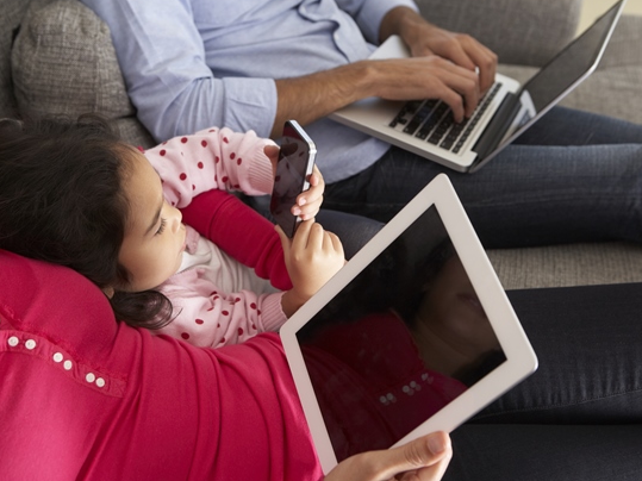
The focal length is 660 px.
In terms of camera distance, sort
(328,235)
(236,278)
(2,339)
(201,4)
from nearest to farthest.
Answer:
(2,339), (328,235), (236,278), (201,4)

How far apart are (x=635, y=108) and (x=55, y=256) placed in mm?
1396

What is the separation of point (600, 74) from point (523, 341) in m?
1.35

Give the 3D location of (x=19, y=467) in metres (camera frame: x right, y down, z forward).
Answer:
(-0.30, 0.23, 0.65)

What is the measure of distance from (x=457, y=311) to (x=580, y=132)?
101 cm

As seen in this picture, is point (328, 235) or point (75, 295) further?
point (328, 235)

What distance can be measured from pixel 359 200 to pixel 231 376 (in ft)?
1.99

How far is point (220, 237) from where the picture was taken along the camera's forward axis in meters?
1.08

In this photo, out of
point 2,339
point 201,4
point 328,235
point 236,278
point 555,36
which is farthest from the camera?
point 555,36

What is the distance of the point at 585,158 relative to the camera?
130 centimetres

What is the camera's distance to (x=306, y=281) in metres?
0.89

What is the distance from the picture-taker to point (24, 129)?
34.2 inches

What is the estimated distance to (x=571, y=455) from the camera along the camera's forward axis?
0.87 metres

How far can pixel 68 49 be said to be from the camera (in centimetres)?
110

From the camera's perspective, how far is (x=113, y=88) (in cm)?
115

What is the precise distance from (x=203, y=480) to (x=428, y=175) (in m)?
0.76

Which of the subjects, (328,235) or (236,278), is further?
(236,278)

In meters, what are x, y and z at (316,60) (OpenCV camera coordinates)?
(-0.01, -0.39, 1.42)

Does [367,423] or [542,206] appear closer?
[367,423]

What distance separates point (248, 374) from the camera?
2.75 ft

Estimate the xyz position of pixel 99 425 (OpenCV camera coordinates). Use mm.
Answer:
(-248, 208, 734)

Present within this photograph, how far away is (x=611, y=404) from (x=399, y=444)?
0.44 meters

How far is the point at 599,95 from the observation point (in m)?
1.65
